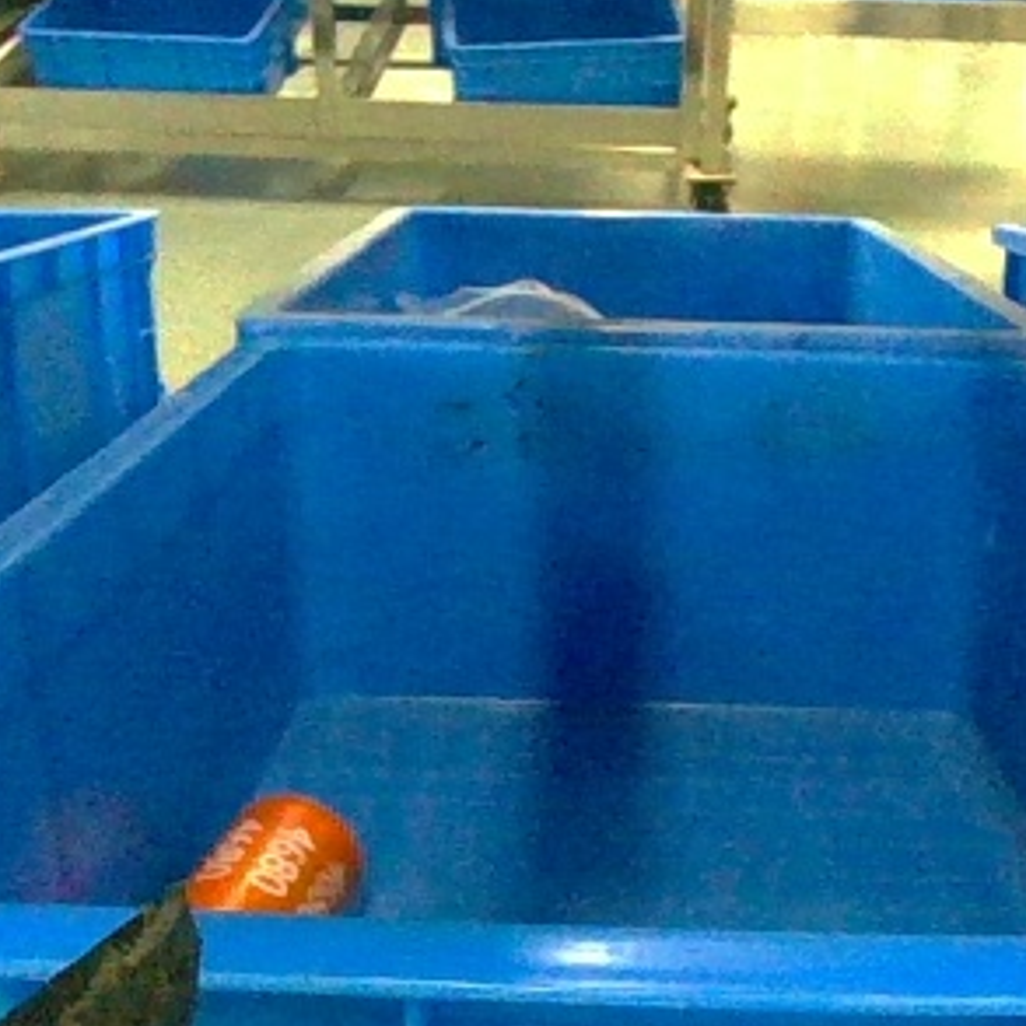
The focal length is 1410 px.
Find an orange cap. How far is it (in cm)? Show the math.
Pixel: (292, 856)
Endpoints: (217, 851), (363, 859)
Apparent span = sqrt((363 - 217)^2 + (859 - 851)^2) = 146 px
Actual span: about 4.6 cm
Depth = focal length * actual span / apparent span = 1410 * 4.6 / 146 = 44.4 cm
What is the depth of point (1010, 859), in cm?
50.8
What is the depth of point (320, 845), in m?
0.43
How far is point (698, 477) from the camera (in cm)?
57.8
